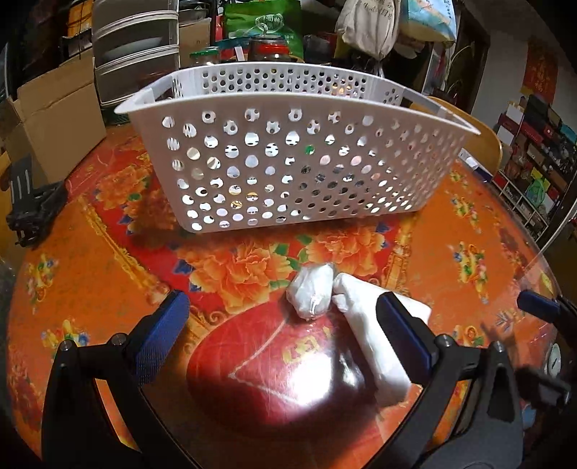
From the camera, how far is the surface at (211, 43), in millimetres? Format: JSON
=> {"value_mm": 677}
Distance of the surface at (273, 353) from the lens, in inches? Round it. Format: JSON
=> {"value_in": 5}
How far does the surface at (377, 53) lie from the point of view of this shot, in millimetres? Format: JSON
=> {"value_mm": 607}
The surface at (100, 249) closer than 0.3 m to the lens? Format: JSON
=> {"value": true}
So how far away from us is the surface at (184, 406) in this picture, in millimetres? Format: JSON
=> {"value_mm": 98}
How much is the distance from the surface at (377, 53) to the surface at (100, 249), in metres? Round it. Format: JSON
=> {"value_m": 0.99}
